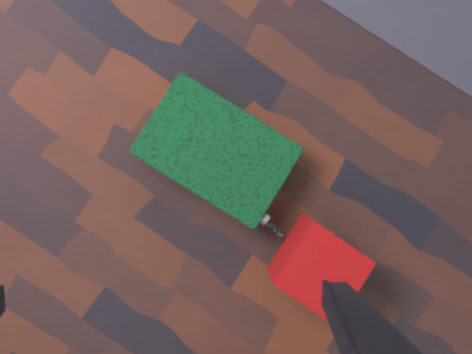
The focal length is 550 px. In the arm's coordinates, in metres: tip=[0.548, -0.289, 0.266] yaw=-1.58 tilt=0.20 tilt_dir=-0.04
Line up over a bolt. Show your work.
Bolt: at (271, 224)
Going straight down, the gripper lands at: (198, 201)
Offset right in the picture ≈ 0.057 m
Offset up in the picture ≈ -0.018 m
Picture right, in the arm's axes = (cos(yaw), sin(yaw)) = (cos(-1.58), sin(-1.58)) = (-0.009, -1.000)
Picture up, in the arm's axes = (-sin(yaw), cos(yaw)) = (1.000, -0.009)
Move = offset right * picture right + offset up * picture up = 0.057 * (-0.009, -1.000) + (-0.018) * (1.000, -0.009) = (-0.019, -0.057) m
New position = tip + move = (0.548, -0.289) + (-0.019, -0.057) = (0.529, -0.346) m
Distance to move = sqrt((-0.019)^2 + (-0.057)^2) = 0.060 m
Lined up before the move (within 0.02 m)? 0.060 >= 0.02, so no
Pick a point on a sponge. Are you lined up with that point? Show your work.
Sponge: at (216, 150)
Going straight down, the gripper lands at: (198, 201)
Offset right in the picture ≈ 0.016 m
Offset up in the picture ≈ 0.040 m
Picture right, in the arm's axes = (cos(yaw), sin(yaw)) = (cos(-1.58), sin(-1.58)) = (-0.009, -1.000)
Picture up, in the arm's axes = (-sin(yaw), cos(yaw)) = (1.000, -0.009)
Move = offset right * picture right + offset up * picture up = 0.016 * (-0.009, -1.000) + 0.040 * (1.000, -0.009) = (0.040, -0.016) m
New position = tip + move = (0.548, -0.289) + (0.040, -0.016) = (0.588, -0.305) m
Distance to move = sqrt(0.040^2 + (-0.016)^2) = 0.043 m
Lined up (within 0.02 m)? 0.043 >= 0.02, so no
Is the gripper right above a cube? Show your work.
Cube: at (316, 263)
Going straight down, the gripper lands at: (198, 201)
Offset right in the picture ≈ 0.084 m
Offset up in the picture ≈ -0.040 m
Picture right, in the arm's axes = (cos(yaw), sin(yaw)) = (cos(-1.58), sin(-1.58)) = (-0.009, -1.000)
Picture up, in the arm's axes = (-sin(yaw), cos(yaw)) = (1.000, -0.009)
Move = offset right * picture right + offset up * picture up = 0.084 * (-0.009, -1.000) + (-0.040) * (1.000, -0.009) = (-0.041, -0.084) m
New position = tip + move = (0.548, -0.289) + (-0.041, -0.084) = (0.507, -0.373) m
Distance to move = sqrt((-0.041)^2 + (-0.084)^2) = 0.093 m
Lined up (within 0.02 m)? 0.093 >= 0.02, so no
